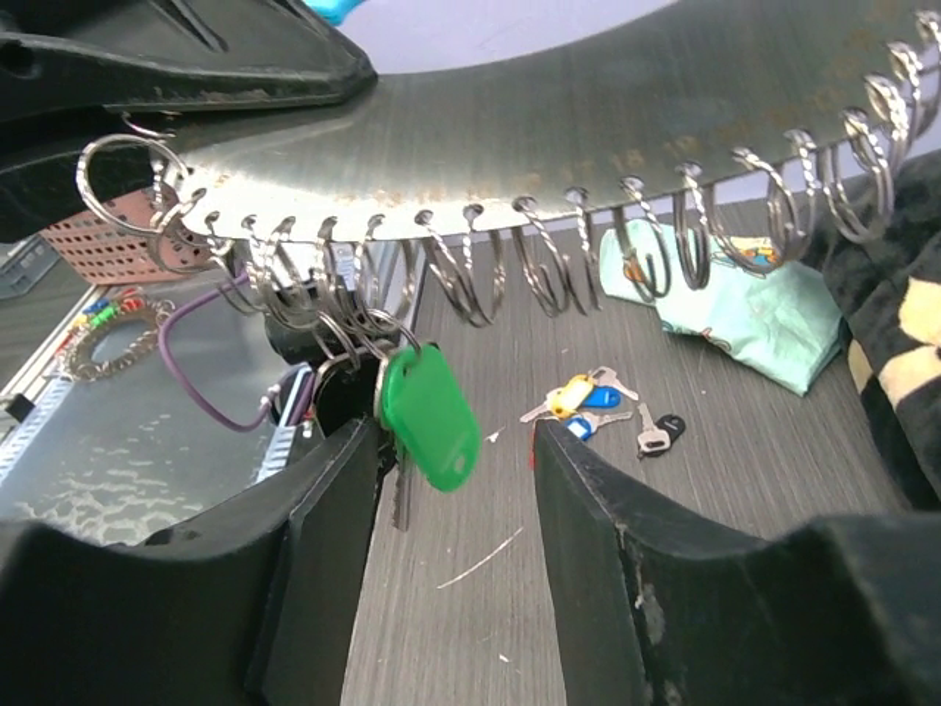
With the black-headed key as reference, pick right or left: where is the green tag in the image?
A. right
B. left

B

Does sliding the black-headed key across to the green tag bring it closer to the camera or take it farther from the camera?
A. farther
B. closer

B

